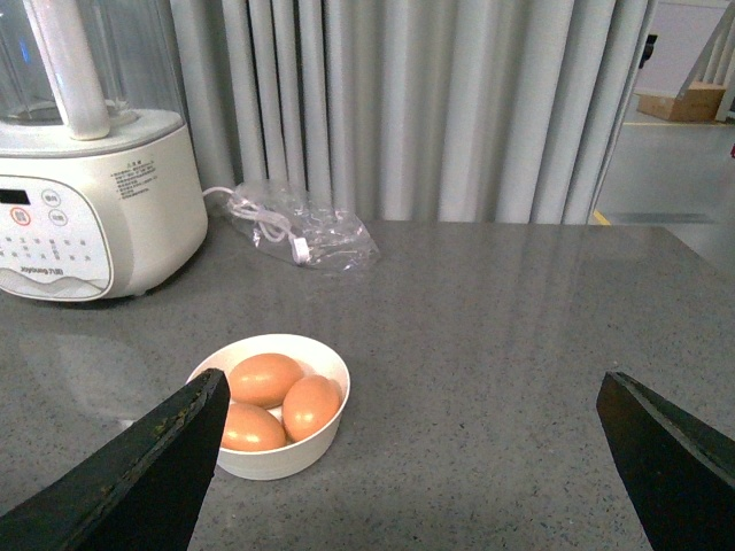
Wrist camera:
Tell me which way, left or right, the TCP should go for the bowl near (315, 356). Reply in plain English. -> Relative to the gripper, the bowl near (315, 356) is on the left.
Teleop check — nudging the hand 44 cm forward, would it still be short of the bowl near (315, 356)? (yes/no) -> No
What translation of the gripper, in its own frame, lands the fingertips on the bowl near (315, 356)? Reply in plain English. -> Measured from the fingertips in the gripper's own frame, the bowl near (315, 356) lies 5.2 cm left, 17.3 cm down and 22.0 cm forward.
